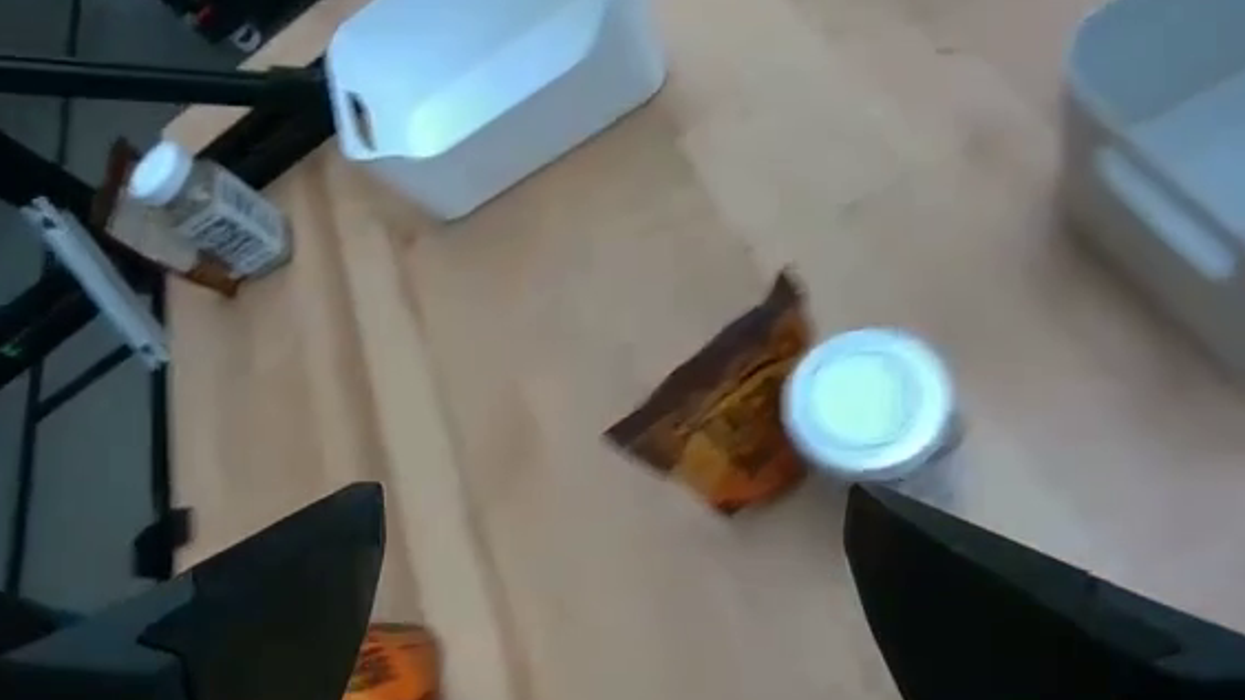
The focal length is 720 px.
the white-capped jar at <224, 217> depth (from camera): 491 mm
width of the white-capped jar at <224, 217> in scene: 54 mm
